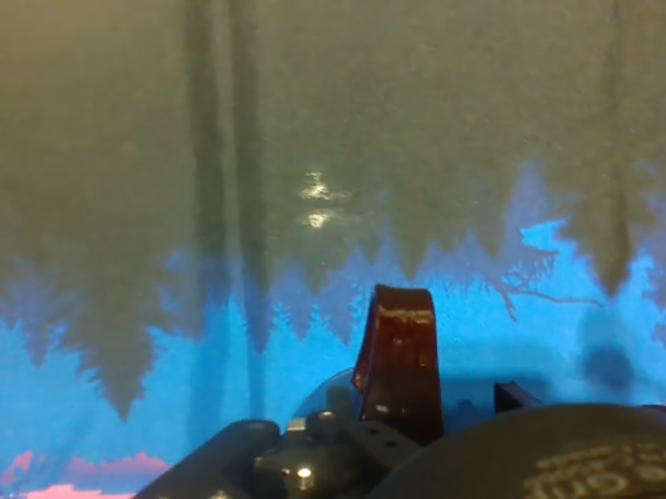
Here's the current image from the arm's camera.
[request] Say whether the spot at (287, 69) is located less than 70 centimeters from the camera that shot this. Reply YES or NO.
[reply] YES.
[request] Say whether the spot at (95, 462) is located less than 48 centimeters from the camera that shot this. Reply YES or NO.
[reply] YES.
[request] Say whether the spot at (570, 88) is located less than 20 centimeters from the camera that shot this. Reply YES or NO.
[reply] NO.
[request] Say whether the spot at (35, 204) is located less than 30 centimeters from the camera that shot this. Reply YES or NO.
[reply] NO.
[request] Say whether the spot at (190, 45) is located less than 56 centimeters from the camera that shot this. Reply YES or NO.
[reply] YES.
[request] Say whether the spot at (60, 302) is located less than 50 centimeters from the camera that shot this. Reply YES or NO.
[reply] YES.
